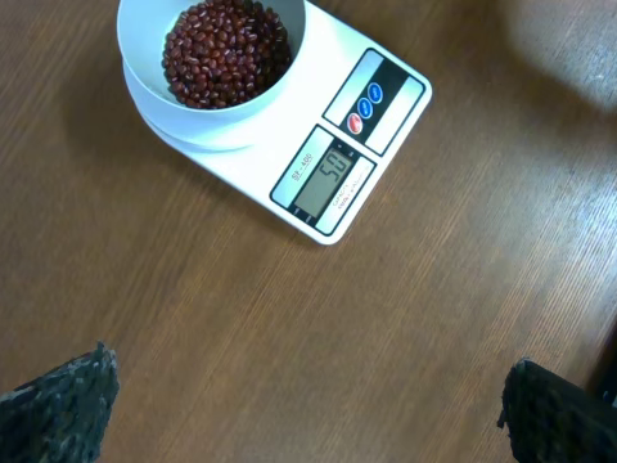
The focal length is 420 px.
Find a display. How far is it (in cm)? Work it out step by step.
Location: (332, 171)
Edge pixels: (304, 210), (342, 155)
Span in the image = sqrt((342 - 304)**2 + (210 - 155)**2) = 67 px
Real span ~ 5.1 cm
Distance from the camera = focal length * real span / span in the image = 420 * 5.1 / 67 = 32.0 cm
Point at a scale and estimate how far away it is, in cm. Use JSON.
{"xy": [332, 129], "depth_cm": 31.6}
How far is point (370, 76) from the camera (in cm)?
32.1
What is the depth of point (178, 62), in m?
0.295
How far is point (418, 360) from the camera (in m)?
0.317
